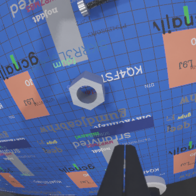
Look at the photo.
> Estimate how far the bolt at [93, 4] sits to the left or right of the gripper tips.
left 3.3 centimeters
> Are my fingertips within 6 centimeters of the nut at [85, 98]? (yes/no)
no
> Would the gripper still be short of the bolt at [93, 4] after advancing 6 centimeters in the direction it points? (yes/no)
yes
